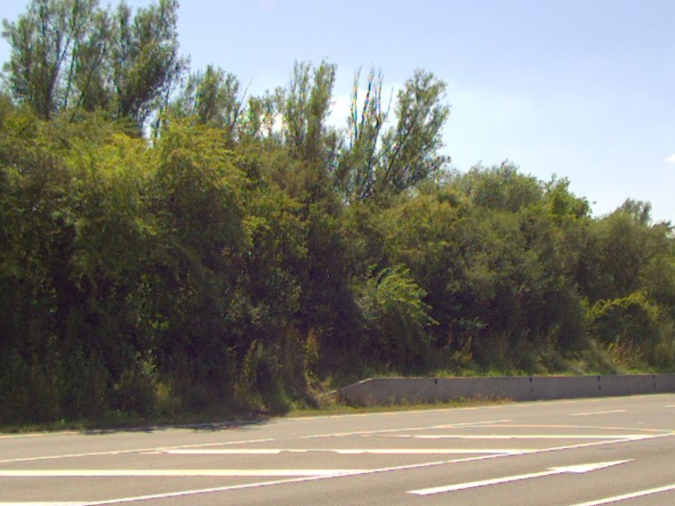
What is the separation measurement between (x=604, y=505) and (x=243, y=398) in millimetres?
15280

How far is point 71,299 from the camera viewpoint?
2261 centimetres

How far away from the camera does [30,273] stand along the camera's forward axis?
21387 mm

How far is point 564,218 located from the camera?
39502mm

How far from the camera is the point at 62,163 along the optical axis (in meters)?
20.5

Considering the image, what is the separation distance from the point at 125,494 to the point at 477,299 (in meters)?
25.6

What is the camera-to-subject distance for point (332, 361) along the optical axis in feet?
88.5

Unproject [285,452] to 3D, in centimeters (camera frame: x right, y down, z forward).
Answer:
(-75, 273, 1228)

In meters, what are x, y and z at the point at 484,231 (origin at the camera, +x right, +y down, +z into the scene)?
(5.59, -0.74, 33.91)

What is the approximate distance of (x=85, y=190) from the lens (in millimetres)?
20216

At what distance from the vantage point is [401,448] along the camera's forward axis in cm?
1280

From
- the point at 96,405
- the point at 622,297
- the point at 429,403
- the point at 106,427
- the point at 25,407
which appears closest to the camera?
the point at 106,427

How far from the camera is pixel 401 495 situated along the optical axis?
29.0 ft

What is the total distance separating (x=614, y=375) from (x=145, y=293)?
21.1 metres

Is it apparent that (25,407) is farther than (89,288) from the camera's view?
No

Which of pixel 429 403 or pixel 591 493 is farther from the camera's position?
pixel 429 403

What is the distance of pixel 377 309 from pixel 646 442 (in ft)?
50.8

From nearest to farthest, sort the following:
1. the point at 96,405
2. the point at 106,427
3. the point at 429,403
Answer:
the point at 106,427
the point at 96,405
the point at 429,403

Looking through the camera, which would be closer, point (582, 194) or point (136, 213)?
point (136, 213)

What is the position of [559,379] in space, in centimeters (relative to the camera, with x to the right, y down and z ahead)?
(837, 459, 3295)

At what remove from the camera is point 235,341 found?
2502 cm

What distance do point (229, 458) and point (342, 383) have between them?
13.9 metres

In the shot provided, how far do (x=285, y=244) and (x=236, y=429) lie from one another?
12.6m
